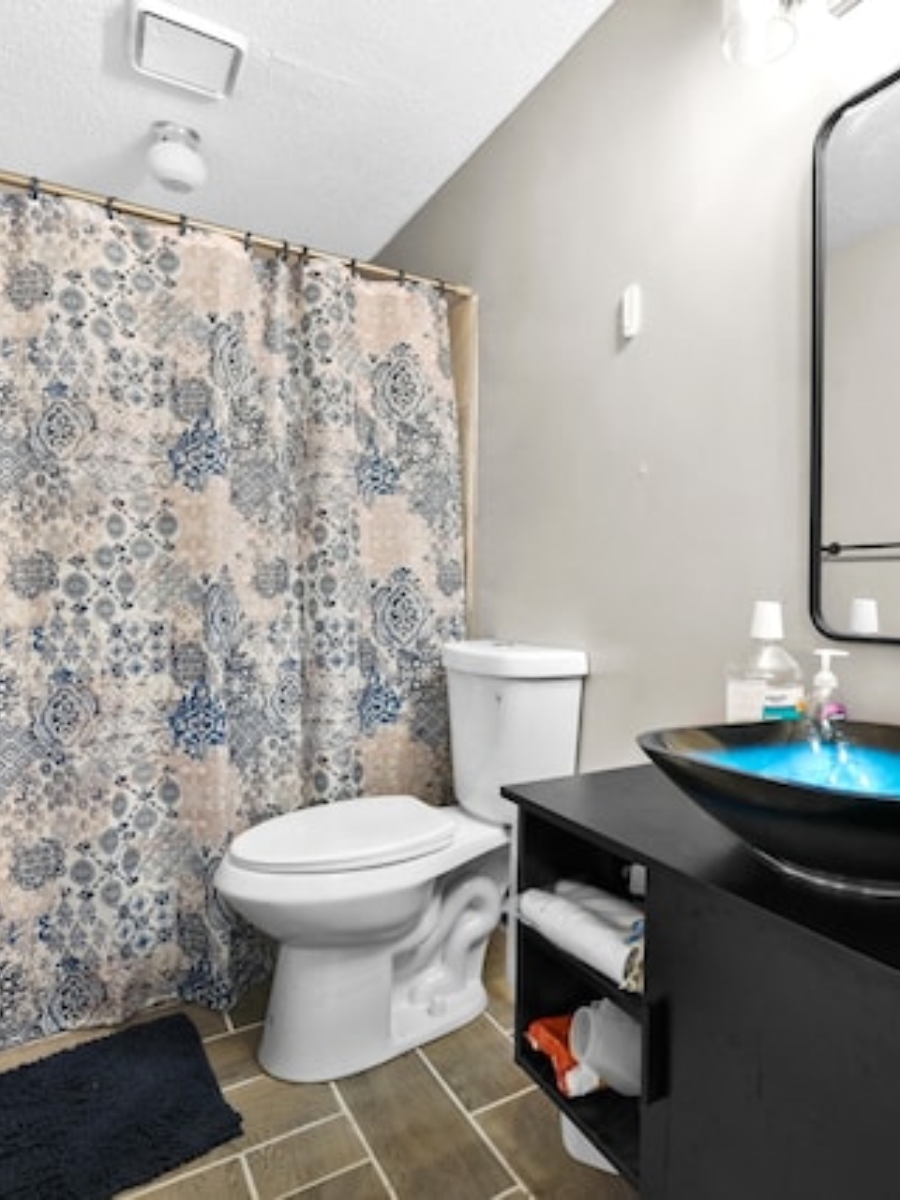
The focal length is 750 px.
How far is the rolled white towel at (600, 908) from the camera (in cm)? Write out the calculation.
Edge pixels: (555, 883), (643, 936)
Real size ~ 14.9 cm
Size in pixels = sqrt((643 - 555)**2 + (936 - 883)**2) = 103 px
Distance = focal length * real size / size in pixels = 750 * 14.9 / 103 = 108.5 cm
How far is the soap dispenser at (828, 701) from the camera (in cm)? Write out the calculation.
Edge pixels: (826, 648), (825, 742)
Real size ~ 13.8 cm
Size in pixels = sqrt((826 - 825)**2 + (742 - 648)**2) = 94 px
Distance = focal length * real size / size in pixels = 750 * 13.8 / 94 = 110.1 cm
